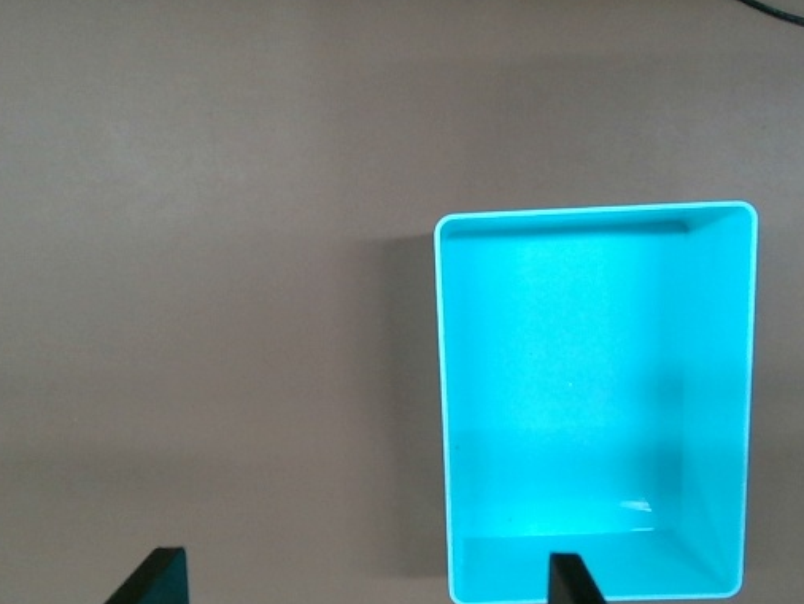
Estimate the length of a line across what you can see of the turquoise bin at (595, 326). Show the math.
Actual size ≈ 25.8 cm
Edges: (444, 409), (749, 398)
Size in pixels = √((749 − 444)² + (409 − 398)²) = 305 px
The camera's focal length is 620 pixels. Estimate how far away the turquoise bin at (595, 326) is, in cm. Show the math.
Distance = focal length × actual size / size in pixels = 620 × 25.8 / 305 = 52.4 cm
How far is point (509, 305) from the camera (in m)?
0.57
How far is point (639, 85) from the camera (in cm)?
53.8
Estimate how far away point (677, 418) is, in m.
0.58
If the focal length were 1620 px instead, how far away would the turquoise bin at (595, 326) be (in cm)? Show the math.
Distance = focal length × actual size / size in pixels = 1620 × 25.8 / 305 = 137.0 cm
